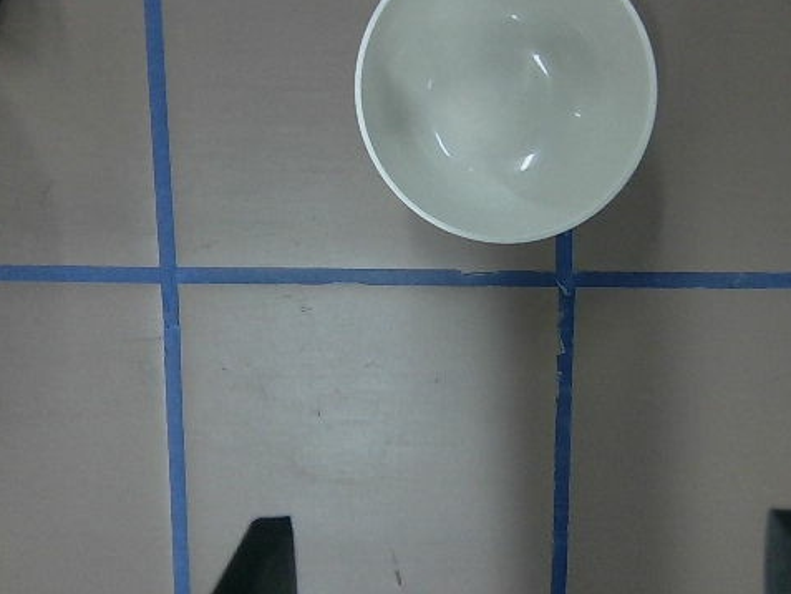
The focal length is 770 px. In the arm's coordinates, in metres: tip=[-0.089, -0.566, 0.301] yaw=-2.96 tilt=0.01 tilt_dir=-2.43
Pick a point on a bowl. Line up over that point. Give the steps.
Bowl: pixel (506, 72)
Going straight down, the gripper lands at: (483, 293)
Error right in the image ≈ 0.016 m
Error up in the image ≈ 0.132 m
Image right, in the arm's axes = (cos(yaw), sin(yaw)) = (cos(-2.96), sin(-2.96)) = (-0.984, -0.181)
Image up, in the arm's axes = (-sin(yaw), cos(yaw)) = (0.181, -0.984)
Move = error right × image right + error up × image up = 0.016 × (-0.984, -0.181) + 0.132 × (0.181, -0.984) = (0.008, -0.133) m
Goal = tip + move = (-0.089, -0.566) + (0.008, -0.133) = (-0.081, -0.699) m
Length of the move = √(0.008² + (-0.133)²) = 0.133 m
Lined up to begin with (within 0.02 m)? 0.133 ≥ 0.02, so no
